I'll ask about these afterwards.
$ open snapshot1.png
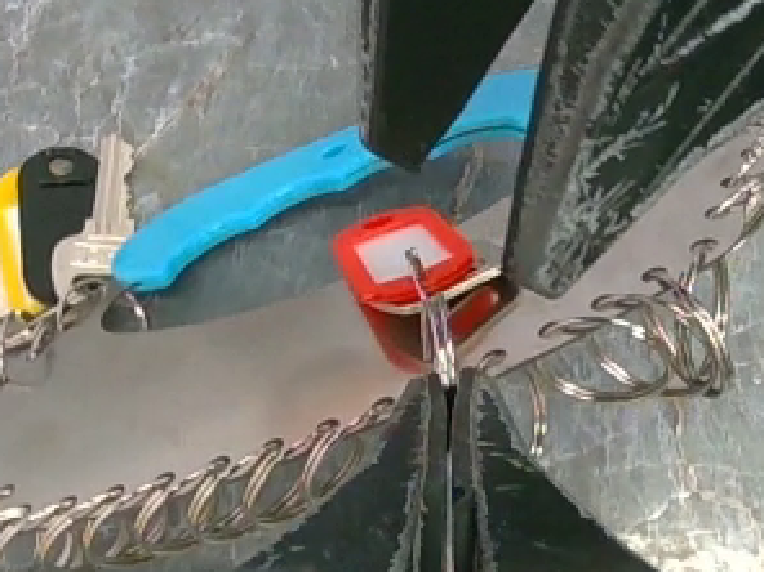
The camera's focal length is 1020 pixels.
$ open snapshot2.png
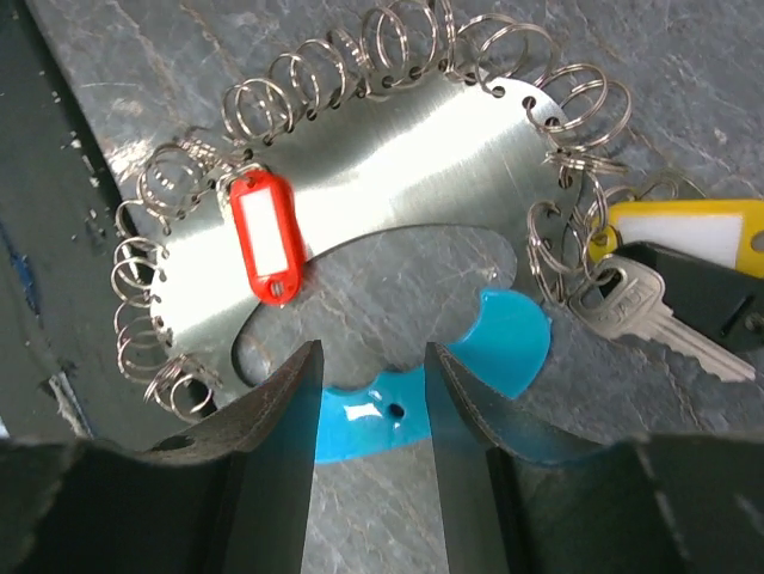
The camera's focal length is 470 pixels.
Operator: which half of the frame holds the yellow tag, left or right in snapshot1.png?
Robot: left
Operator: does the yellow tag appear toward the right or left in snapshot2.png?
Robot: right
